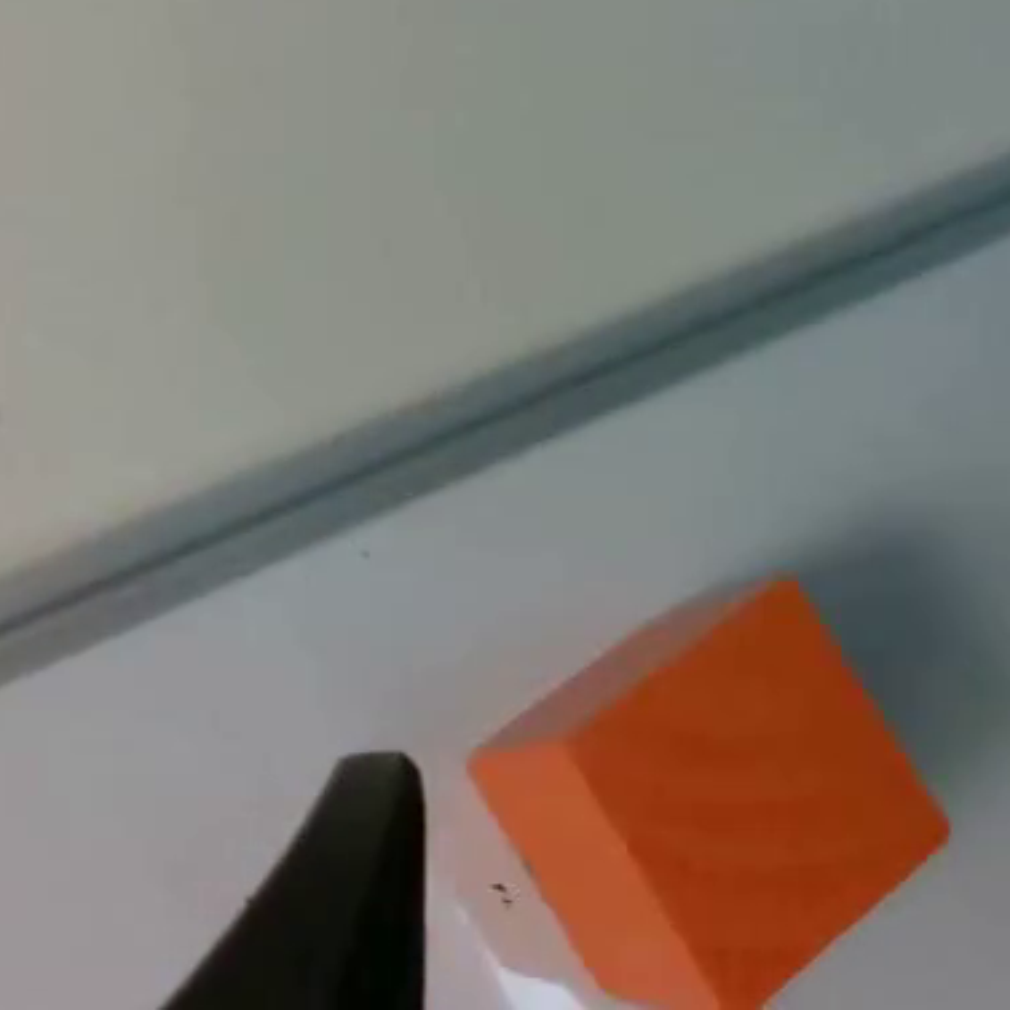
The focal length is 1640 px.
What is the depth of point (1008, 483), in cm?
34.9
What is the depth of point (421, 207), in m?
0.33
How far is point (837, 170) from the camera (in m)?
0.36
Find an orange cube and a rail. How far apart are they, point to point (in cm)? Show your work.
Orange cube: at (713, 799), depth ≈ 24.7 cm
Rail: at (448, 432), depth ≈ 31.1 cm
Gap across the image ≈ 6.8 cm
Depth gap = 31.1 − 24.7 = 6.4 cm
Total distance = √(gap across the image² + depth gap²) = √(6.8² + 6.4²) = 9.3 cm
